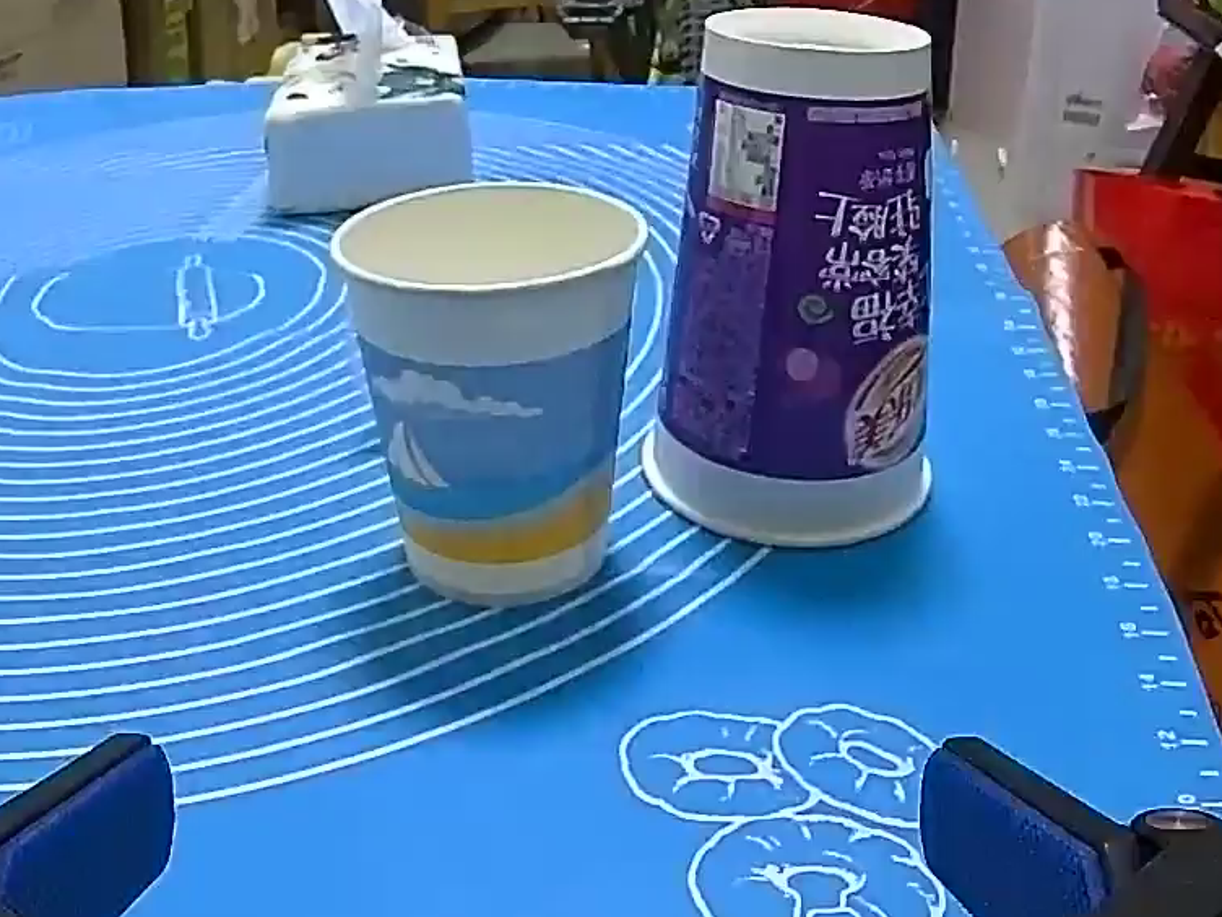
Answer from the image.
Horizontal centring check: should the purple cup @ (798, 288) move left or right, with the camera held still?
left
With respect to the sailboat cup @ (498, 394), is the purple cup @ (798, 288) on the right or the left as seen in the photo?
right
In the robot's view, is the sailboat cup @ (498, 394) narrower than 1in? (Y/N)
N
